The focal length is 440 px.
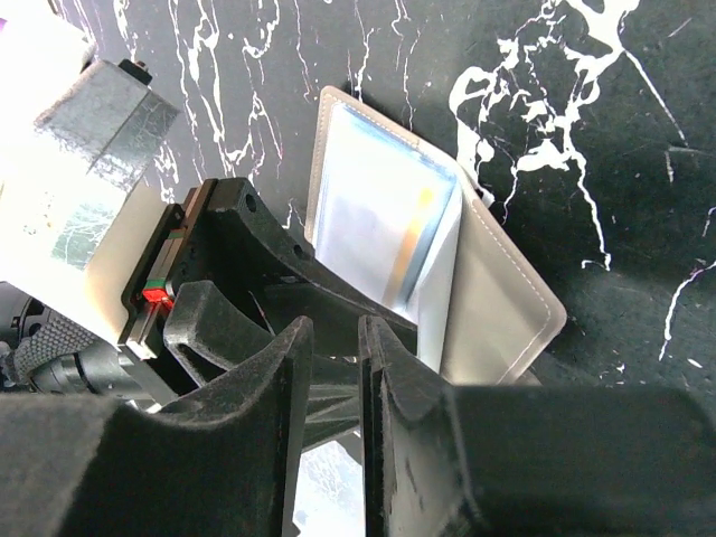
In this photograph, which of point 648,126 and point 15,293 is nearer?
point 648,126

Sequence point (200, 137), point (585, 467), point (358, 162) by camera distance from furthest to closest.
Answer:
point (200, 137), point (358, 162), point (585, 467)

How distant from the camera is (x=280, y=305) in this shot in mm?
192

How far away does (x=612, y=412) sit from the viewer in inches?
1.31

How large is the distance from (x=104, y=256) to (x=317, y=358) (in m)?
0.081

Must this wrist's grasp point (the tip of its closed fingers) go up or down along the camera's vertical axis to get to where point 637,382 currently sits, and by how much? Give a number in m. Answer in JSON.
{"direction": "down", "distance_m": 0.026}

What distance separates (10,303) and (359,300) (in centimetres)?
14.1

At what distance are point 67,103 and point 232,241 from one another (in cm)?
7.9

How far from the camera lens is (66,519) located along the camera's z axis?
1.09 inches

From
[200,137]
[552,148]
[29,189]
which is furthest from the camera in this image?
[200,137]

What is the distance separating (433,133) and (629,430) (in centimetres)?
17.2

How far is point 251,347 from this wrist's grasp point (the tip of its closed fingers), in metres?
0.030

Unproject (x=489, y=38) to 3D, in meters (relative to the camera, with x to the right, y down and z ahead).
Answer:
(0.046, -0.083, 0.154)

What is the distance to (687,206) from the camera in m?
0.134

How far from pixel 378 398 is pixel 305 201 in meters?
0.207

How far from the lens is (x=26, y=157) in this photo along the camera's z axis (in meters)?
0.101

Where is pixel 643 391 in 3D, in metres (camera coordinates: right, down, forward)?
(0.023, 0.009, 0.035)

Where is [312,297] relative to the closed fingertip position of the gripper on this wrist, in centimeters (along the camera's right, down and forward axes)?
(-1.2, -0.6, 3.9)

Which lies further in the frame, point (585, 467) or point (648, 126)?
point (648, 126)

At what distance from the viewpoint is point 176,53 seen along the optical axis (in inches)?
12.15

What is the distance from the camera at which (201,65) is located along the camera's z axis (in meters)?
0.293

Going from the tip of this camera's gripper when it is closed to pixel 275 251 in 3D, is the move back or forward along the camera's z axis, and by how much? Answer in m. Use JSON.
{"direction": "forward", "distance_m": 0.028}

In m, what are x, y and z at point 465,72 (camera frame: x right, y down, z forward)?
(0.041, -0.076, 0.165)

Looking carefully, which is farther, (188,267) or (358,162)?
(358,162)

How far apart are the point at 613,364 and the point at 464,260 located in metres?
0.074

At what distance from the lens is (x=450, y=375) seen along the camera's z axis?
0.246 meters

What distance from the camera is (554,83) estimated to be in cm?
14.5
